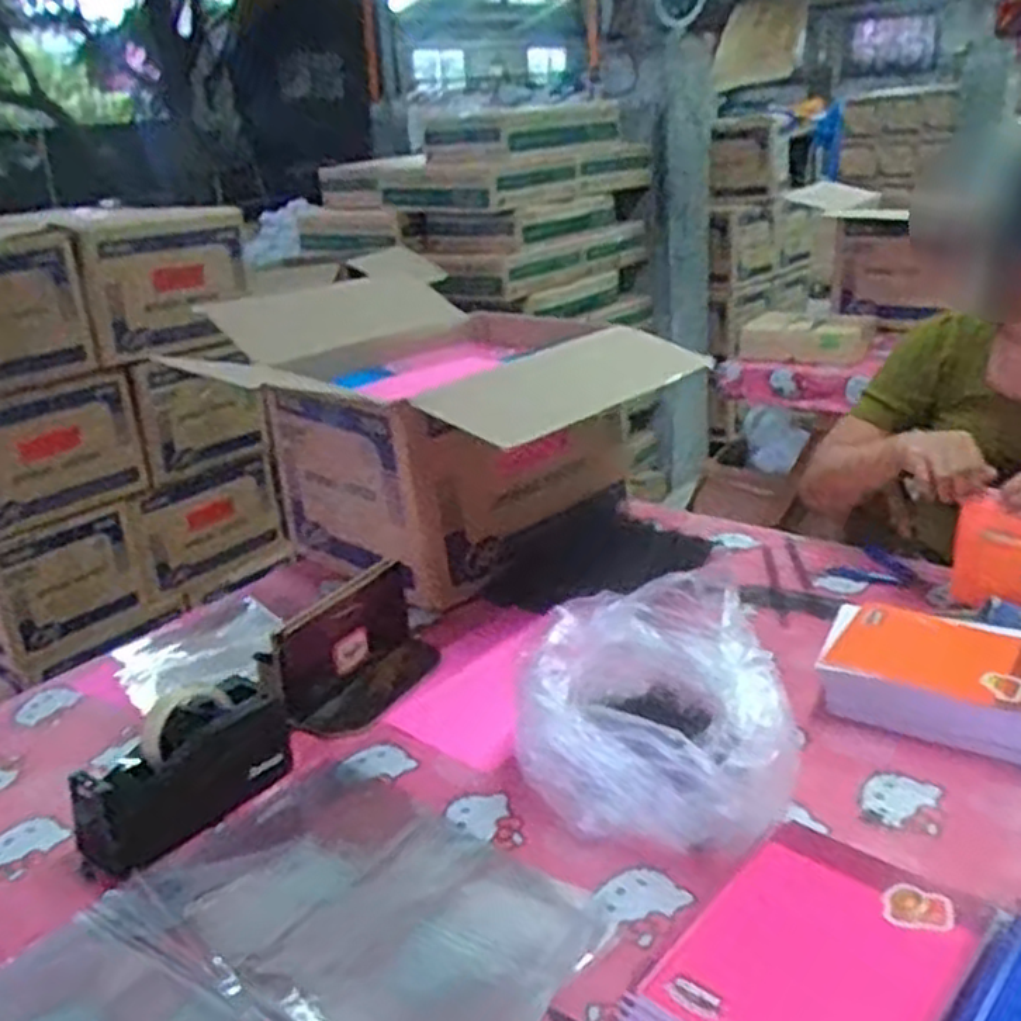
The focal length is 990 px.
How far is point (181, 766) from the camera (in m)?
0.913
